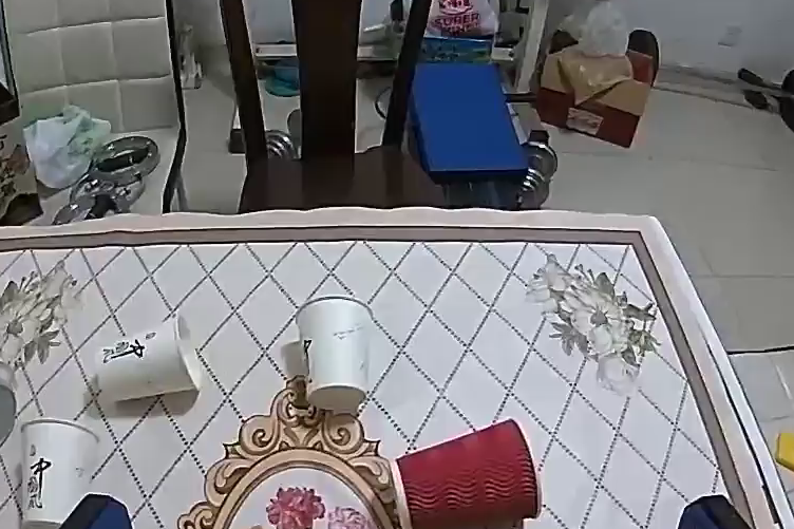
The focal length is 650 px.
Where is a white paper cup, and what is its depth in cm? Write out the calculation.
Pixel: (336, 327)
Edge pixels: (335, 297), (335, 411)
Span in pixels = 411 - 297 = 114 px
Physical span ≈ 10.4 cm
Depth = focal length · physical span / span in pixels = 650 · 10.4 / 114 = 59.3 cm
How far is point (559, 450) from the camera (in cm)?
59.9
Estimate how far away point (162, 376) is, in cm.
56.0
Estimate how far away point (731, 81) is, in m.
2.672
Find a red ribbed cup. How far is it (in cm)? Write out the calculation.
Pixel: (483, 475)
Edge pixels: (399, 485), (534, 467)
Span in pixels = √((534 - 399)² + (485 - 467)²) = 136 px
Physical span ≈ 10.7 cm
Depth = focal length · physical span / span in pixels = 650 · 10.7 / 136 = 51.1 cm
